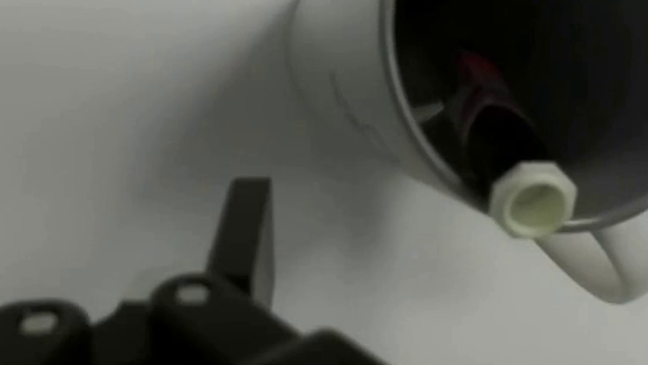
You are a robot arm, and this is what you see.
- measured depth of the handle at 643,257: 21.2 cm
- the spot at 83,105 distance from viewpoint: 27.9 cm
- measured depth of the spot at 92,101: 28.0 cm
- est. distance the marker at 502,143 to the handle at 643,257: 6.2 cm
- Distance (the spot at 535,347, the spot at 114,284): 15.5 cm
- camera distance difference the spot at 627,289 vs the marker at 502,143: 4.4 cm
- the spot at 535,347 depth value: 32.7 cm
